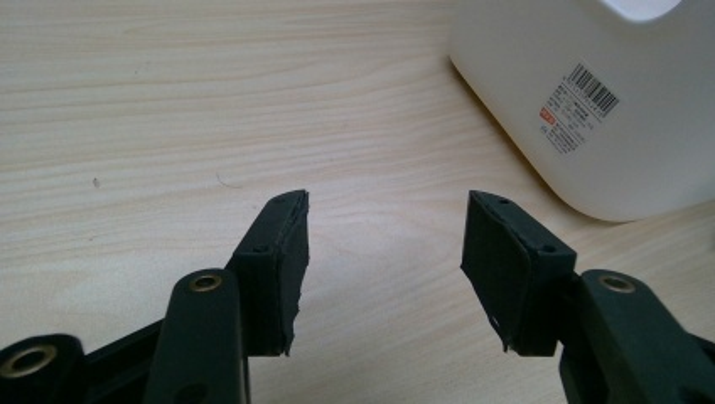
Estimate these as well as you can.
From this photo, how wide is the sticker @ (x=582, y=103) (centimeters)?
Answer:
3.3 centimeters
